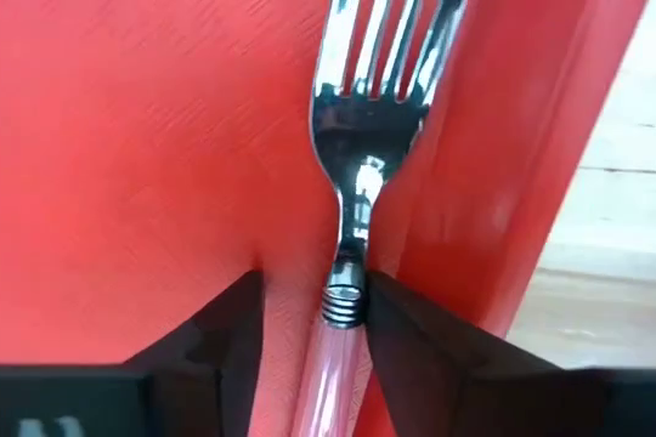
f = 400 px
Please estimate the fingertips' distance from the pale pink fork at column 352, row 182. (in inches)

about 1.3 in

